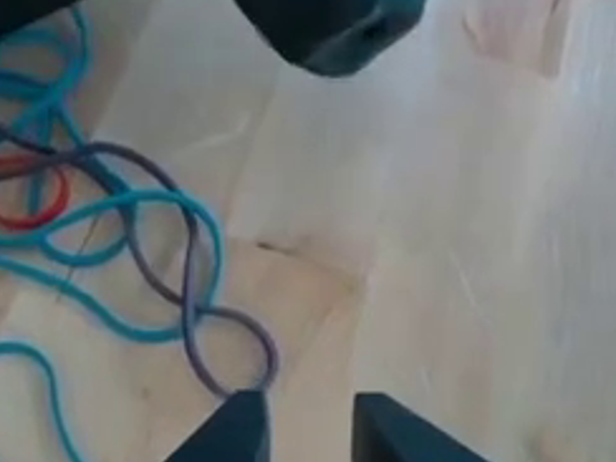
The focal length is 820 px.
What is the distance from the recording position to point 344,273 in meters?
0.231

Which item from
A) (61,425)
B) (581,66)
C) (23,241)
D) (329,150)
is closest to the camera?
(61,425)

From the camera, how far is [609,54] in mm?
289

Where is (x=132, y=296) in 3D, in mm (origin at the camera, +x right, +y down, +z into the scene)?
(-47, 18, 217)

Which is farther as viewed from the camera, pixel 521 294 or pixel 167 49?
pixel 167 49

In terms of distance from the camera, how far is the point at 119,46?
0.260 meters

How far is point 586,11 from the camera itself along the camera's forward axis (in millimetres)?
298

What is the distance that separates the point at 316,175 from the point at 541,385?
0.284 feet

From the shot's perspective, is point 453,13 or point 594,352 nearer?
point 594,352

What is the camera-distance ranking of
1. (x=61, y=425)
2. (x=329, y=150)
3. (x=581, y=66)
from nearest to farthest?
(x=61, y=425), (x=329, y=150), (x=581, y=66)

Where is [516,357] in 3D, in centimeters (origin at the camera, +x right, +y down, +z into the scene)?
(5.6, 3.5, 22.6)

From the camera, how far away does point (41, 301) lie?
213 millimetres

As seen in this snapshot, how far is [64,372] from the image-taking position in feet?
0.669

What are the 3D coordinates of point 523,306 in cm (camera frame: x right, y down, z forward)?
(6.0, 2.2, 23.4)

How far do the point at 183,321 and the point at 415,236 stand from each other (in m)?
0.072

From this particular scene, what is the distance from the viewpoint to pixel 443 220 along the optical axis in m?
0.245

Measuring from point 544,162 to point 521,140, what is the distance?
0.033ft

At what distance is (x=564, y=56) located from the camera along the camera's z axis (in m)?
0.285

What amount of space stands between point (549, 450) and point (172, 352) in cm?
10.1

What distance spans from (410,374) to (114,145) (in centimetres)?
10.4

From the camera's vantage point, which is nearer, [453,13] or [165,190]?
[165,190]

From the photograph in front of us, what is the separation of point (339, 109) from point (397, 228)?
44 mm

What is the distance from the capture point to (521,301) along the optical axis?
23.5cm
